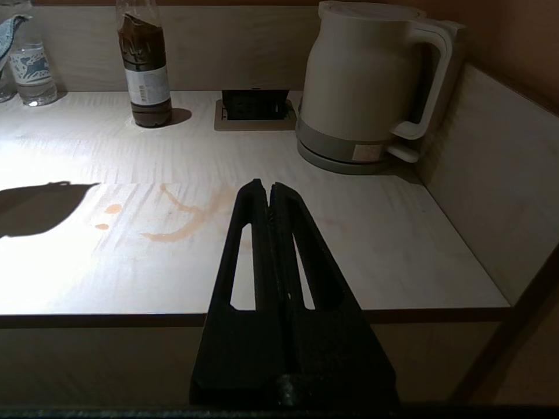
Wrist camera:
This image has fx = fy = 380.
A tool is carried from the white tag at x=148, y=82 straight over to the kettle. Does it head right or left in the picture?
right
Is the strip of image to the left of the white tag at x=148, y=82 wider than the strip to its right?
no
